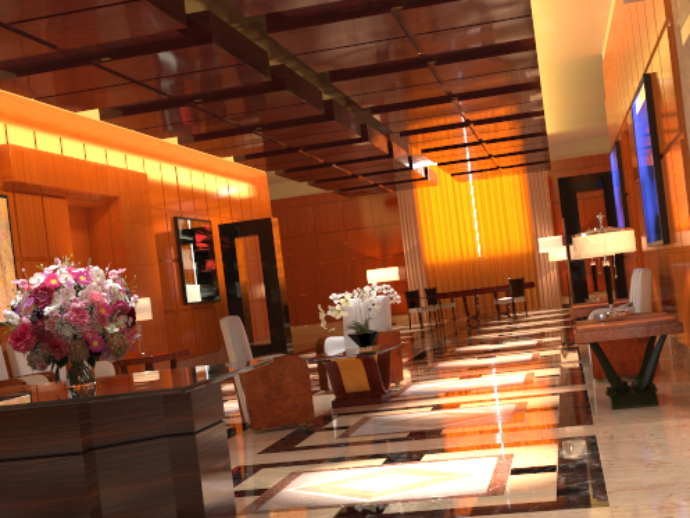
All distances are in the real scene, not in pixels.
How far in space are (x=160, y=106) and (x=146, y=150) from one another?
5541mm

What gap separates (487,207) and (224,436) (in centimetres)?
2687

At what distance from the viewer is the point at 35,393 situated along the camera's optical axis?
5858 mm

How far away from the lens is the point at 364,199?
33.1 m

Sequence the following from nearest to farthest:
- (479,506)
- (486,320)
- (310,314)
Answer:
1. (479,506)
2. (486,320)
3. (310,314)

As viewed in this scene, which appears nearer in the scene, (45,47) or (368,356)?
(45,47)

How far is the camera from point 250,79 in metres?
12.4

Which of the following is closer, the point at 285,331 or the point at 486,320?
the point at 285,331

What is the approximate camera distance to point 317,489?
6696 millimetres

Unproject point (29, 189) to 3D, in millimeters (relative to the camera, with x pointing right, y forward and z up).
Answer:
(-3748, 14452, 827)

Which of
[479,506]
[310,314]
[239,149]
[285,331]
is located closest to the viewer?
[479,506]

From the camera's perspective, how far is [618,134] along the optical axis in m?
16.7

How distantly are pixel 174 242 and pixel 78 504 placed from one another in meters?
14.6

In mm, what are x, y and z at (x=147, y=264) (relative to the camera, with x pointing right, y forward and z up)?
(-2889, 17877, -81)

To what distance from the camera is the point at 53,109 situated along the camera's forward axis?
15.6 m

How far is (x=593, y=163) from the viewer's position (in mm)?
32104

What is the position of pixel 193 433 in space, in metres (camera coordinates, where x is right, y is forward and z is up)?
(-0.70, 5.65, -0.81)

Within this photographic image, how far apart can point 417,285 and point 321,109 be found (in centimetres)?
1773

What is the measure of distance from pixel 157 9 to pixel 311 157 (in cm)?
1131

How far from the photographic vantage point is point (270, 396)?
981 cm

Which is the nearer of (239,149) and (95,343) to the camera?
(95,343)

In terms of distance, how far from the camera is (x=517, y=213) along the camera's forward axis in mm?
32301

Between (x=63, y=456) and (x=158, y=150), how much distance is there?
1464 cm
